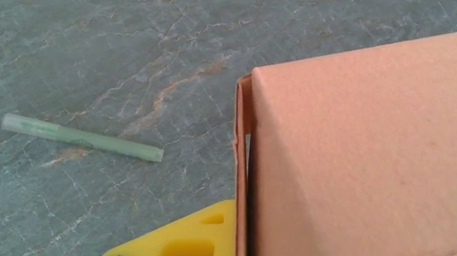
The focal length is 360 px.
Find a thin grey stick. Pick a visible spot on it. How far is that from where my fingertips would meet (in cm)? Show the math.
Where the fingertips would meet: pixel (253, 218), depth ≈ 9.4 cm
Thin grey stick: pixel (84, 138), depth ≈ 27.6 cm
Ahead = object depth - fingertip depth = 27.6 - 9.4 = 18.2 cm
Right of the fingertips ≈ -12.8 cm
Down from the fingertips ≈ 0.6 cm
Straight-line distance = √(ahead² + right² + down²) = √(18.2² + (-12.8)² + 0.6²) = 22.3 cm
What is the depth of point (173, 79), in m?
0.327
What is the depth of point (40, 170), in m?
0.267
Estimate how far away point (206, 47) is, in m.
0.351
